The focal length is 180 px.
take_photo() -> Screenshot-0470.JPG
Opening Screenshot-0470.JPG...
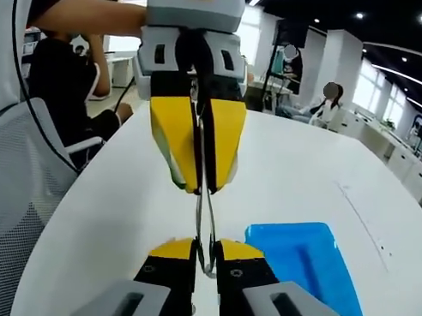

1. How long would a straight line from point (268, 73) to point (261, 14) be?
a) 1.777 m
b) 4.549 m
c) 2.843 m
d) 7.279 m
c
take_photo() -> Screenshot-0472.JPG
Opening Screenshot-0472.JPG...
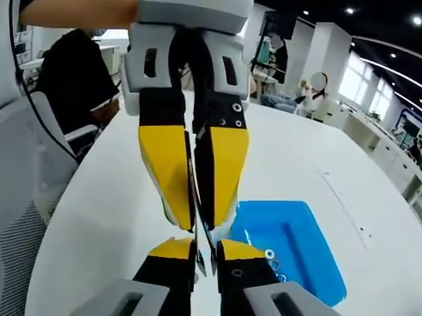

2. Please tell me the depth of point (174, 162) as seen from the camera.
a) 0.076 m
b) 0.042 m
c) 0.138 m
a
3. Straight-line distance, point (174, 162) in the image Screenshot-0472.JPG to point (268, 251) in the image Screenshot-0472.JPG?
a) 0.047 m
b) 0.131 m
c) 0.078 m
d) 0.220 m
d
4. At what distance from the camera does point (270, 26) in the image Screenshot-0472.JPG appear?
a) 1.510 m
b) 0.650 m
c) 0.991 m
a
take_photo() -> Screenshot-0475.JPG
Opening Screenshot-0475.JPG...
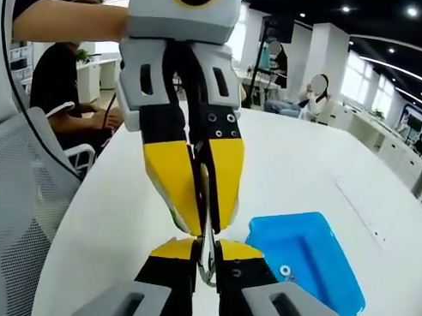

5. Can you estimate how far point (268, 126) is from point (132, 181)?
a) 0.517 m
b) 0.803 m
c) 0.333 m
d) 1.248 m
a
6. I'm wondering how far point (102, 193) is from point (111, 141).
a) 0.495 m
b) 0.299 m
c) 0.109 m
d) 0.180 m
d
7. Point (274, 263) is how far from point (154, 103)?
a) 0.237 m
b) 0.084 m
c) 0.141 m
a
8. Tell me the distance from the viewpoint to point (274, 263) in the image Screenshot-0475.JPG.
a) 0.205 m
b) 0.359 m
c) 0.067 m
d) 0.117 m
a
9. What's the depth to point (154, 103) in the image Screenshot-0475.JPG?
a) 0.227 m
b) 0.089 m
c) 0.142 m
b
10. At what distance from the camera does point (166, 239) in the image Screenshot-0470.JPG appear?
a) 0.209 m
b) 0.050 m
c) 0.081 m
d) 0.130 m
a
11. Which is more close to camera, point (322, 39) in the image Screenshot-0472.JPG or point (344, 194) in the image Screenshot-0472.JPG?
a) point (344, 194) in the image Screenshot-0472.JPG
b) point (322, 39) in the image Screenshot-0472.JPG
a
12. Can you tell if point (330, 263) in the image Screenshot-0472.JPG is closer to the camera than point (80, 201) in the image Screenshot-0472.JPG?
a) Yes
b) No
a
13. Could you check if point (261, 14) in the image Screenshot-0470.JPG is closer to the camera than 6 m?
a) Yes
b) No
a
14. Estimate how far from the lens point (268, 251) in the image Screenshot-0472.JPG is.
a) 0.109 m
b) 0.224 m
b
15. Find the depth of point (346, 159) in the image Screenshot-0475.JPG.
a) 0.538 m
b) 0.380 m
a
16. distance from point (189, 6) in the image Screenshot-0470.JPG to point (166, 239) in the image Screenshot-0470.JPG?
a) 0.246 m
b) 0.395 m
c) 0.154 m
a
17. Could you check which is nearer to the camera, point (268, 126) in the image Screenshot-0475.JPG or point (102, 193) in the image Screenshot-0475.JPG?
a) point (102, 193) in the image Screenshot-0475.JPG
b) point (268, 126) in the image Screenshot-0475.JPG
a
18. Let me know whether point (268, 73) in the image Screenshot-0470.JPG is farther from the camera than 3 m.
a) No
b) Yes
a
